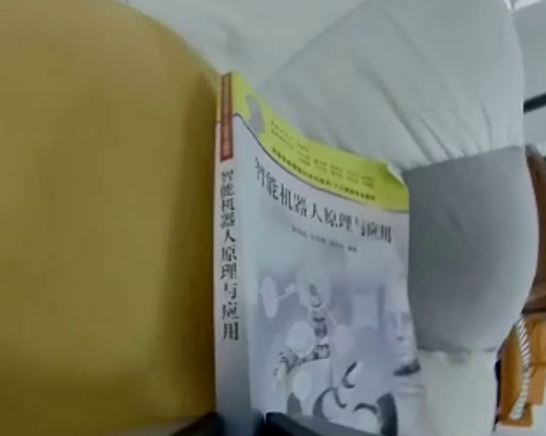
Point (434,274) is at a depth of 0.242 meters.
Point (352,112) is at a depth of 0.251 meters.
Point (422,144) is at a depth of 0.277 meters.
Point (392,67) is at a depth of 0.241 meters.
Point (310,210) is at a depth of 0.170 meters.
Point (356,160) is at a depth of 0.209 meters.
